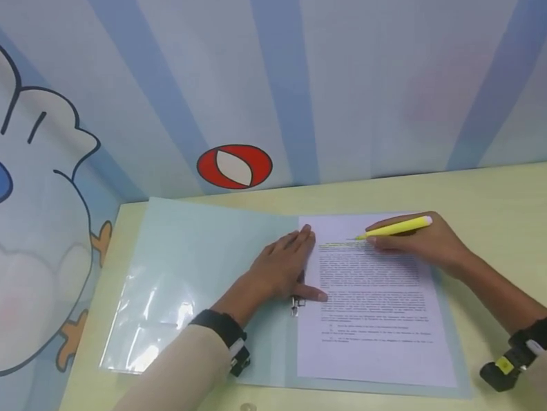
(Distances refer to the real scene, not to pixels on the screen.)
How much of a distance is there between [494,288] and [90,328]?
62.3 cm

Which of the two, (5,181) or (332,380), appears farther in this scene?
(332,380)

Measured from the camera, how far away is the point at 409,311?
56.0cm

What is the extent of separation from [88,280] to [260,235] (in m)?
0.323

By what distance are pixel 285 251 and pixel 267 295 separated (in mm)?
113

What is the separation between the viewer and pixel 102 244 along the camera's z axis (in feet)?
2.261

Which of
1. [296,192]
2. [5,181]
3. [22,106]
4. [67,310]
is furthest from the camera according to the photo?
[296,192]

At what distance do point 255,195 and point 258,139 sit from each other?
0.149 m

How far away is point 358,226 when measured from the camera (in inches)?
26.05

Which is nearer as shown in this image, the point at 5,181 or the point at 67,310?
the point at 5,181

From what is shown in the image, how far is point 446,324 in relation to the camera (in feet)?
1.773

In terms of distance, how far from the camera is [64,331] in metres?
0.563

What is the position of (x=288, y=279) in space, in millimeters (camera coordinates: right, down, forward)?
(22, 120, 536)

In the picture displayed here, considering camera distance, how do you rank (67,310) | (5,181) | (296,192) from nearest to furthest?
(5,181) → (67,310) → (296,192)

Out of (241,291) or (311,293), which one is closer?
(241,291)

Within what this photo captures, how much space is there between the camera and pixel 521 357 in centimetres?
41.8

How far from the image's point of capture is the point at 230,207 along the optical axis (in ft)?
2.204

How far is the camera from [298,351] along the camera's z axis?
0.547 meters

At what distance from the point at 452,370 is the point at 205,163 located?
512mm

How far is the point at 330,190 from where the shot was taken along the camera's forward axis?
71.4 centimetres

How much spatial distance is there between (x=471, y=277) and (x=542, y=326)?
3.43 inches

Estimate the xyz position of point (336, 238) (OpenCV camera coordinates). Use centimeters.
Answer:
(11.1, 6.5, 64.9)

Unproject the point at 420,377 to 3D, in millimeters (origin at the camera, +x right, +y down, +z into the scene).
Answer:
(196, 254, 503)
